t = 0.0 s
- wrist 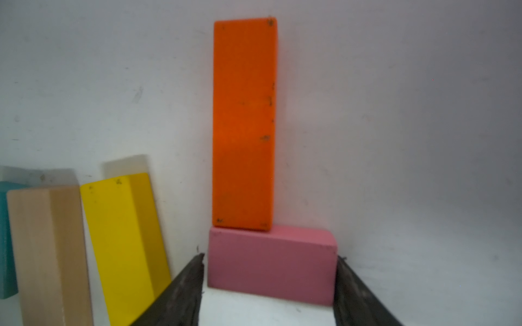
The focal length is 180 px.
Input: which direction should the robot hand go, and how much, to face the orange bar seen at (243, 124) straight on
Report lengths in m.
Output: About 0.013 meters left and 0.066 meters up.
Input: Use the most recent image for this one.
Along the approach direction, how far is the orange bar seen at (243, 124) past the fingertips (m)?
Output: Approximately 0.016 meters.
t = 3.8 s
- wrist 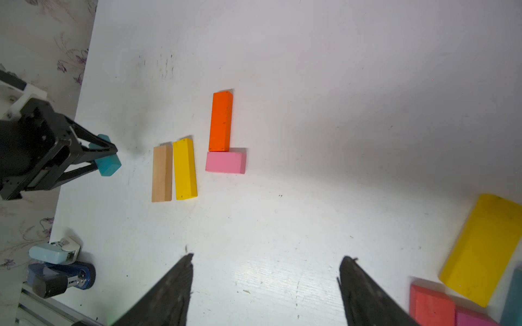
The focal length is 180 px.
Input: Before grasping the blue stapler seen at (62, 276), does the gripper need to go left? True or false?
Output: True
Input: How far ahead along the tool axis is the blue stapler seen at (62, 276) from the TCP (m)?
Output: 0.129 meters along the approach axis.
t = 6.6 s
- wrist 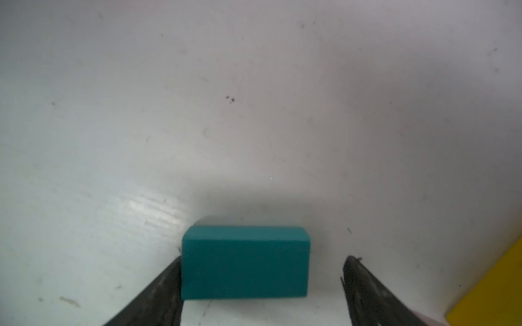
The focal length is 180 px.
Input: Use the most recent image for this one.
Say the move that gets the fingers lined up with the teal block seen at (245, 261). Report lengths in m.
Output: That's 0.012 meters left and 0.013 meters up.
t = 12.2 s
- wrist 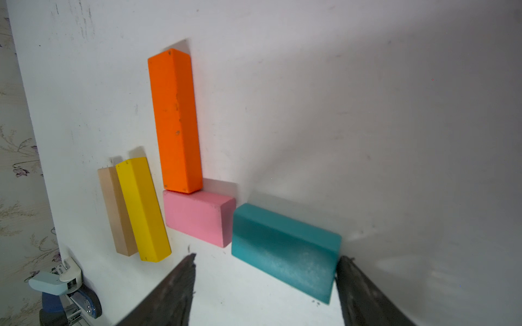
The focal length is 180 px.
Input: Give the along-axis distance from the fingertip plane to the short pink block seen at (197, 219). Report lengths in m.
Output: Around 0.031 meters forward.
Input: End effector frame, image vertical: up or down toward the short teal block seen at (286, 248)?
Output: Looks like up.
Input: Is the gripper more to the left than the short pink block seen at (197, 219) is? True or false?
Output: False
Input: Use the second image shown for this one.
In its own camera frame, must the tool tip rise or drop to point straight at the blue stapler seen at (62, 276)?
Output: Down, in the image.
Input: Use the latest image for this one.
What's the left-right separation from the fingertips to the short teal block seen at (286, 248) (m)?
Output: 0.007 meters right or so.
